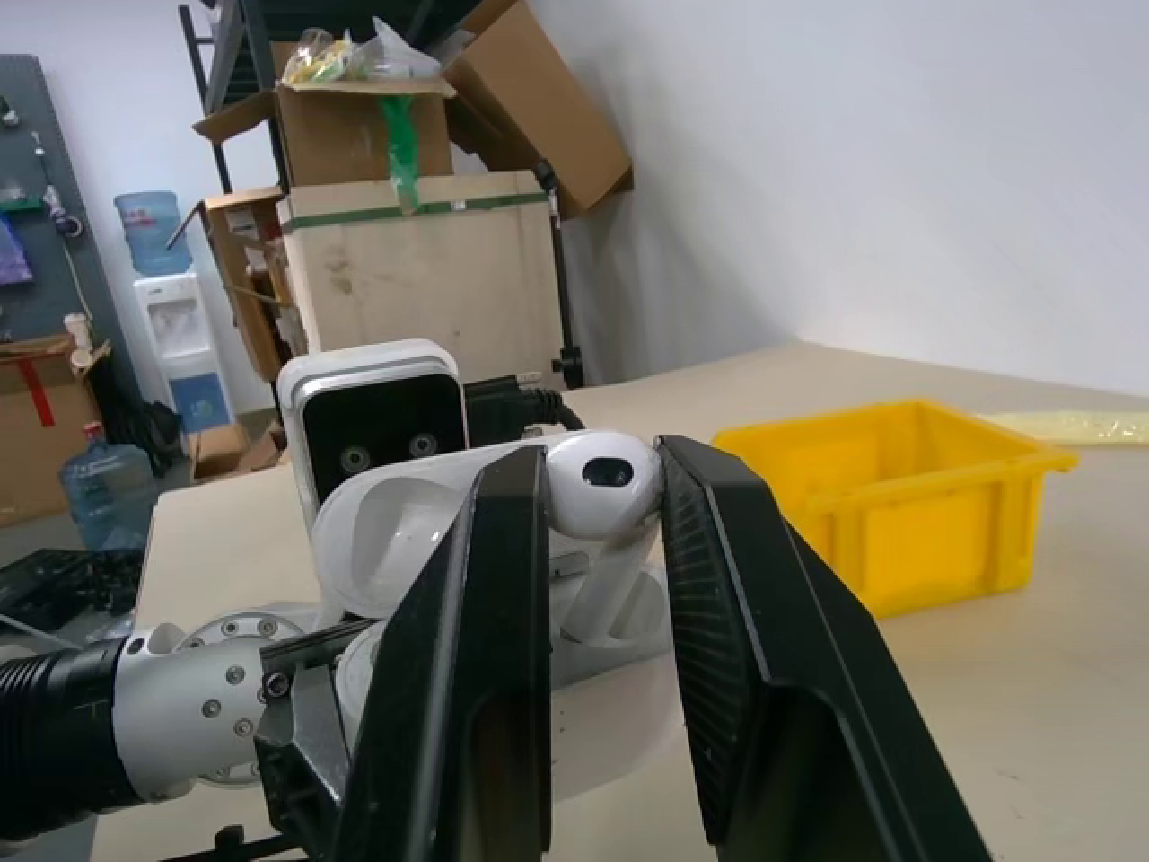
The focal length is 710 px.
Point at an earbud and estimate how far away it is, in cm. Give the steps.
Position in the image: (604, 474)
Edge pixels: (602, 431), (606, 537)
Apparent size = sqrt((606 - 602)^2 + (537 - 431)^2) = 106 px
Physical size: about 1.5 cm
Depth = focal length * physical size / apparent size = 710 * 1.5 / 106 = 10.0 cm
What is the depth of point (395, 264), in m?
1.010
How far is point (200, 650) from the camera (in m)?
0.234
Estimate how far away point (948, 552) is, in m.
0.370
